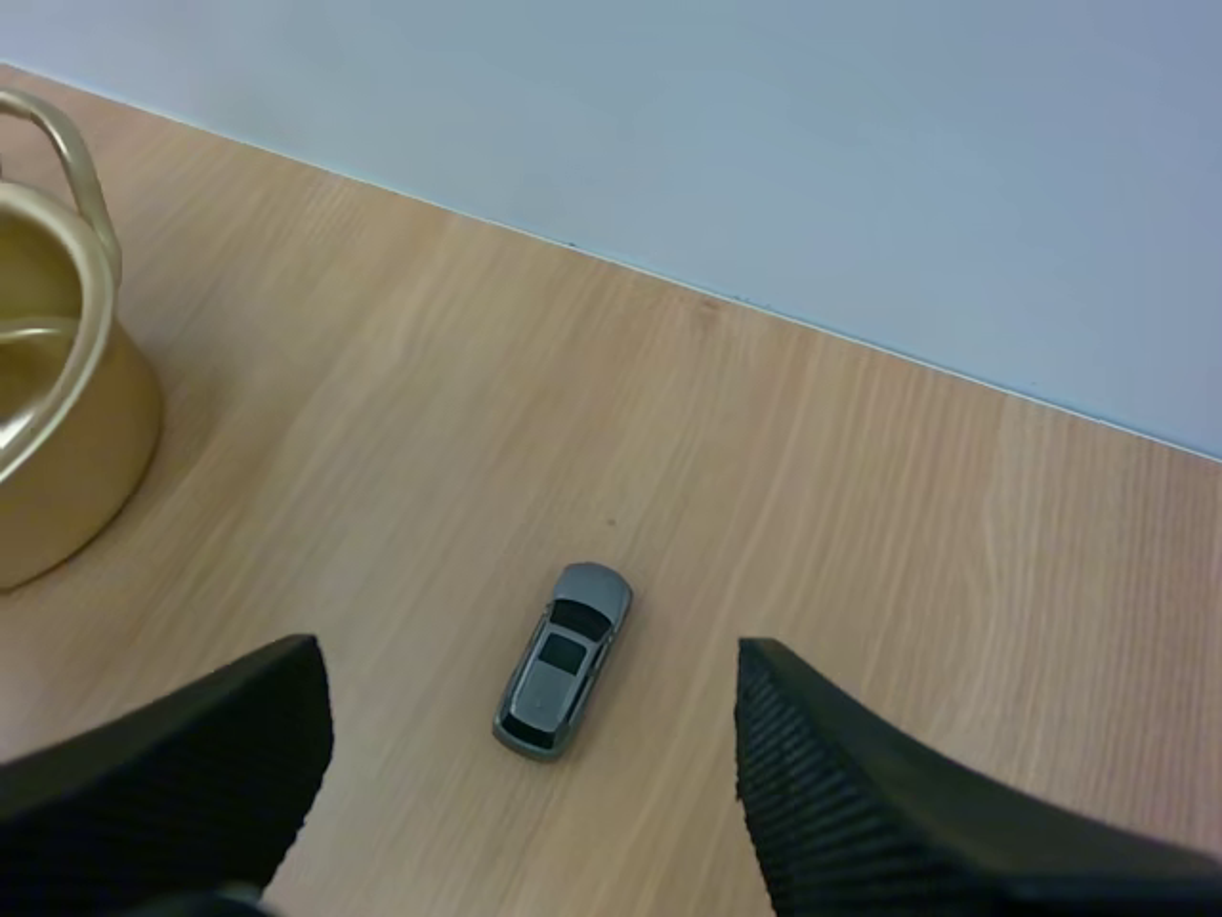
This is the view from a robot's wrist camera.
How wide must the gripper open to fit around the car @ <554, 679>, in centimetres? I'd say 2.4 centimetres.
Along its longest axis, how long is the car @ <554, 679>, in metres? Roughly 0.066 metres at its longest.
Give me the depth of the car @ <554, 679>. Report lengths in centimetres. Its depth is about 23.5 centimetres.
